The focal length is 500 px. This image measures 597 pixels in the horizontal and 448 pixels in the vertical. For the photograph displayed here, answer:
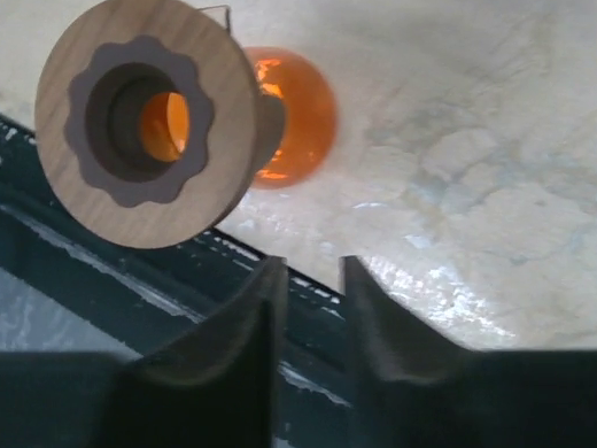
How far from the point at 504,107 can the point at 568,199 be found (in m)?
0.065

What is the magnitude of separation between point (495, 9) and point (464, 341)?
0.201 meters

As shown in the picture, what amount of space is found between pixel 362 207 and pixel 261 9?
14.4 centimetres

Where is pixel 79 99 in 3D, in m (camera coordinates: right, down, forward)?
(-0.089, -0.051, 0.204)

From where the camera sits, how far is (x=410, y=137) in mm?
304

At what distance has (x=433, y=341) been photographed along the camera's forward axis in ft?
0.272

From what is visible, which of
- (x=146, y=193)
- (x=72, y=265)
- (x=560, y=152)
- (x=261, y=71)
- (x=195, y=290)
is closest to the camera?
(x=146, y=193)

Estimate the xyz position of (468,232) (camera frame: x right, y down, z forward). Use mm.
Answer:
(105, 5, 302)

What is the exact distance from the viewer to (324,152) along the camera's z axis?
0.317 meters

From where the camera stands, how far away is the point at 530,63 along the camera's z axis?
27.7 centimetres

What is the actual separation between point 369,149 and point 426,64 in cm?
6.1

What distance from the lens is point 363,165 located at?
316 mm

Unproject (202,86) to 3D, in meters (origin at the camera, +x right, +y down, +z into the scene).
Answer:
(-0.036, -0.052, 0.188)

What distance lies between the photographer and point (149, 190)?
7.84 inches

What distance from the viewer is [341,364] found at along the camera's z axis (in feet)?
1.106

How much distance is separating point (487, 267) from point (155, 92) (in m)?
0.214

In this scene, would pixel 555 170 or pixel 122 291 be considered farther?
pixel 122 291

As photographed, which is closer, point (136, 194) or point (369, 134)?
point (136, 194)

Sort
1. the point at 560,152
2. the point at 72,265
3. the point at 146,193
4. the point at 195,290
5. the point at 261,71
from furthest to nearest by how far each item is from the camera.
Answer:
1. the point at 72,265
2. the point at 195,290
3. the point at 261,71
4. the point at 560,152
5. the point at 146,193

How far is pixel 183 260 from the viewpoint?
1.191 feet

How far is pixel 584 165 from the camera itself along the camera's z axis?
0.277m

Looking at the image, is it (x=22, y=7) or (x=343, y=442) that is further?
(x=22, y=7)

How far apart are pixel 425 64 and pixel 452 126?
0.134ft
